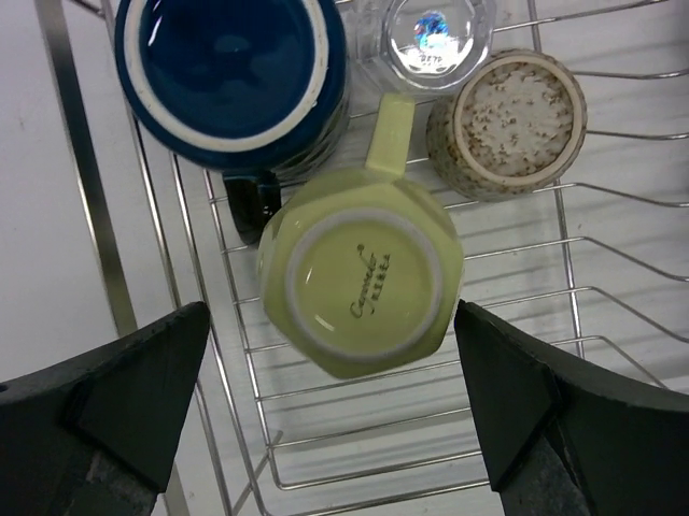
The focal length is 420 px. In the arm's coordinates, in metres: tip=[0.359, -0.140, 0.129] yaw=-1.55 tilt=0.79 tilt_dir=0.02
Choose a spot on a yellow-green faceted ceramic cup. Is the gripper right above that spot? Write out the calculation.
Yellow-green faceted ceramic cup: at (362, 257)
Going straight down, the gripper lands at: (328, 330)
Error right in the image ≈ 0.011 m
Error up in the image ≈ 0.027 m
Image right, in the arm's axes = (cos(yaw), sin(yaw)) = (cos(-1.55), sin(-1.55)) = (0.021, -1.000)
Image up, in the arm's axes = (-sin(yaw), cos(yaw)) = (1.000, 0.021)
Move = error right × image right + error up × image up = 0.011 × (0.021, -1.000) + 0.027 × (1.000, 0.021) = (0.027, -0.010) m
Target = tip + move = (0.359, -0.140) + (0.027, -0.010) = (0.386, -0.150) m
Distance to move = √(0.027² + (-0.010)²) = 0.029 m
Lined up (within 0.02 m)? 0.029 ≥ 0.02, so no
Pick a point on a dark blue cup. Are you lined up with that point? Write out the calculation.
Dark blue cup: at (235, 81)
Going straight down, the gripper lands at: (328, 330)
Error right in the image ≈ -0.034 m
Error up in the image ≈ 0.089 m
Image right, in the arm's axes = (cos(yaw), sin(yaw)) = (cos(-1.55), sin(-1.55)) = (0.021, -1.000)
Image up, in the arm's axes = (-sin(yaw), cos(yaw)) = (1.000, 0.021)
Move = error right × image right + error up × image up = -0.034 × (0.021, -1.000) + 0.089 × (1.000, 0.021) = (0.088, 0.036) m
Target = tip + move = (0.359, -0.140) + (0.088, 0.036) = (0.447, -0.104) m
Distance to move = √(0.088² + 0.036²) = 0.095 m
Lined up (within 0.02 m)? 0.095 ≥ 0.02, so no
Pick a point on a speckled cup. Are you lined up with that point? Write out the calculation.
Speckled cup: at (503, 137)
Going straight down, the gripper lands at: (328, 330)
Error right in the image ≈ 0.079 m
Error up in the image ≈ 0.080 m
Image right, in the arm's axes = (cos(yaw), sin(yaw)) = (cos(-1.55), sin(-1.55)) = (0.021, -1.000)
Image up, in the arm's axes = (-sin(yaw), cos(yaw)) = (1.000, 0.021)
Move = error right × image right + error up × image up = 0.079 × (0.021, -1.000) + 0.080 × (1.000, 0.021) = (0.082, -0.077) m
Target = tip + move = (0.359, -0.140) + (0.082, -0.077) = (0.441, -0.217) m
Distance to move = √(0.082² + (-0.077)²) = 0.112 m
Lined up (within 0.02 m)? 0.112 ≥ 0.02, so no
